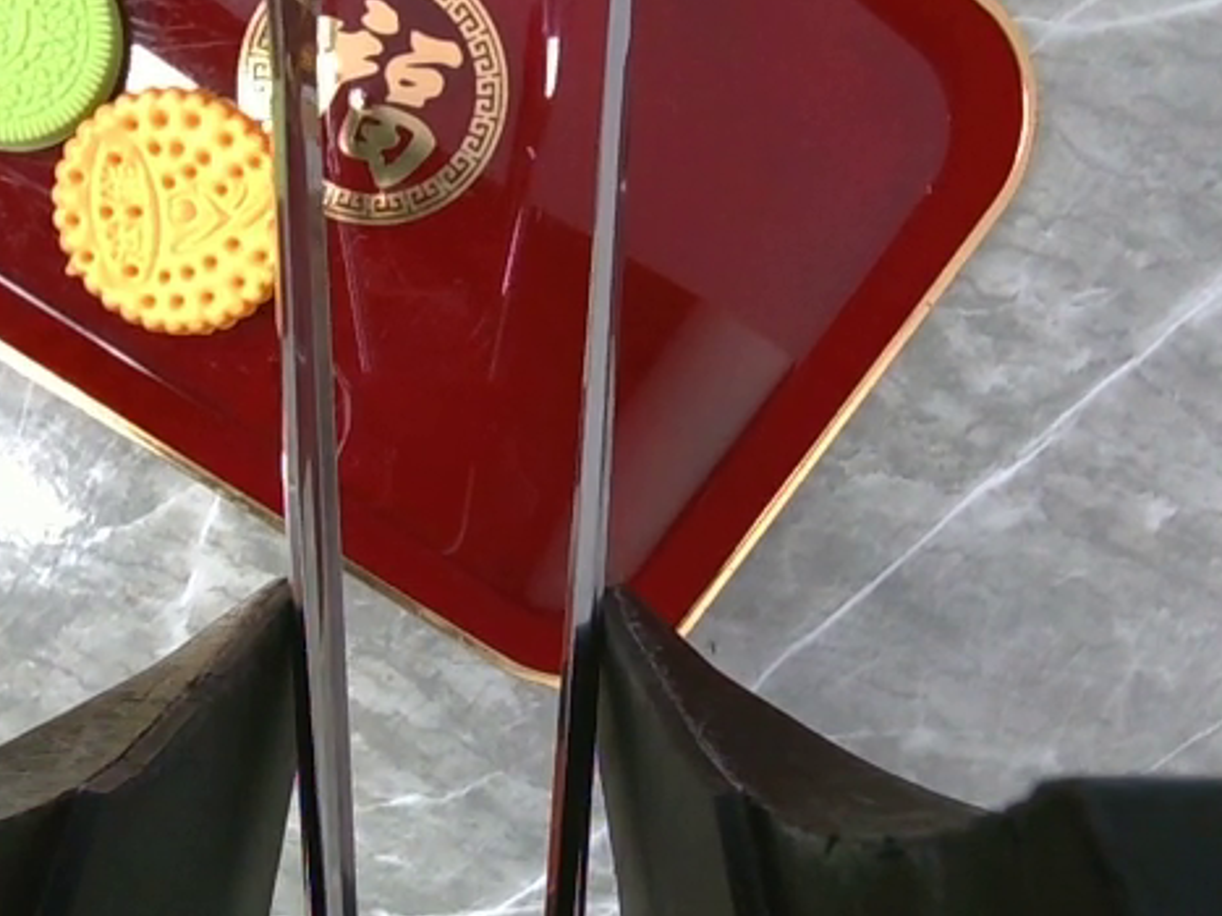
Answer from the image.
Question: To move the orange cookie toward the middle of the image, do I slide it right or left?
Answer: right

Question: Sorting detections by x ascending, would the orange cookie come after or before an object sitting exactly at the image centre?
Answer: before

